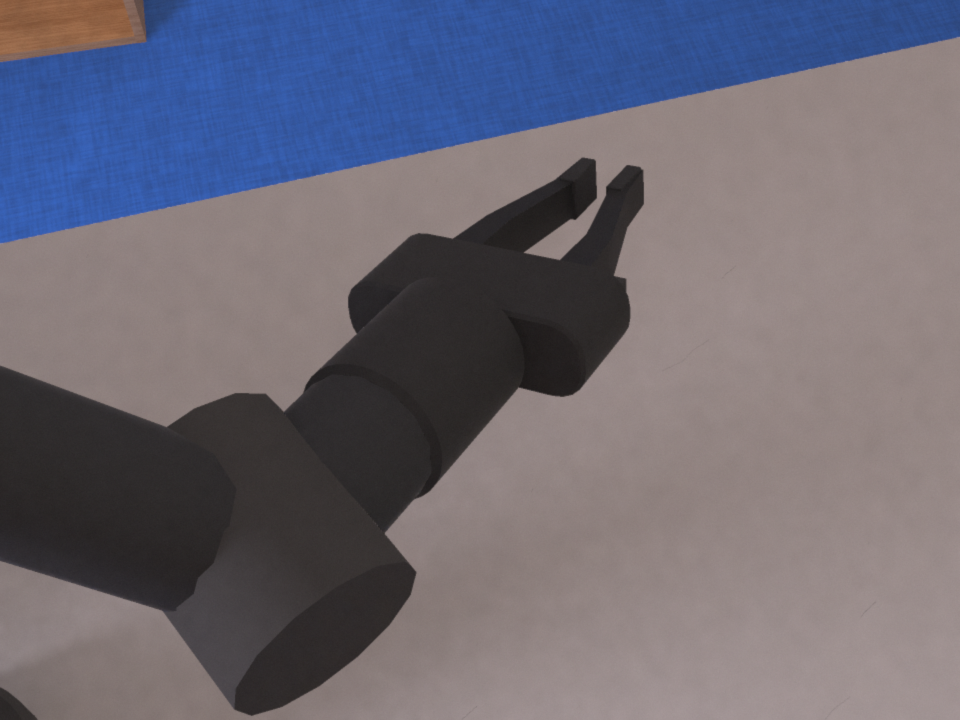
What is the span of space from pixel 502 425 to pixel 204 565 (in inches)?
14.48

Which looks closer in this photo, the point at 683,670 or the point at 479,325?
the point at 479,325

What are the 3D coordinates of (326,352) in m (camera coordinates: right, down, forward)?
(-0.089, -0.004, 0.837)

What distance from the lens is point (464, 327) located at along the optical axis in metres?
0.56

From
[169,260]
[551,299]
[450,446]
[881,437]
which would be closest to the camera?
[450,446]

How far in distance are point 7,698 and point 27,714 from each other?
0.043 ft

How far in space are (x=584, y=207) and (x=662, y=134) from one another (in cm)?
22.7

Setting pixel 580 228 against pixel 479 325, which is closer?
pixel 479 325

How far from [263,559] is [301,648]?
0.118ft

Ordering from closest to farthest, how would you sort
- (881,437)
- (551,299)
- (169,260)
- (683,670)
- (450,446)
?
(450,446), (551,299), (683,670), (881,437), (169,260)

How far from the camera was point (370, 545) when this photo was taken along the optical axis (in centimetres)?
47.1

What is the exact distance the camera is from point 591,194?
27.96 inches

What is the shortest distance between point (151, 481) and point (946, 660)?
467 mm

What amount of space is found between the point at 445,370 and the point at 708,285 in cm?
35.1

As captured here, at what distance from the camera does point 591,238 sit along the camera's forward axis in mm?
640

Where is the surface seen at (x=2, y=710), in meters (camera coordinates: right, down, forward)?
(-0.233, 0.171, 0.700)

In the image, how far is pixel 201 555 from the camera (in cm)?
45.9

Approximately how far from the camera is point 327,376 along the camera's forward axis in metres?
0.54

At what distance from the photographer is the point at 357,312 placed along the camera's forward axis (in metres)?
0.62

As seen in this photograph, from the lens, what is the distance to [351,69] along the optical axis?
6.585 ft

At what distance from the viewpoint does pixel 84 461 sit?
1.451 ft

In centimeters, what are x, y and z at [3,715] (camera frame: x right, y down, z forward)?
(-23.2, 17.3, 69.9)
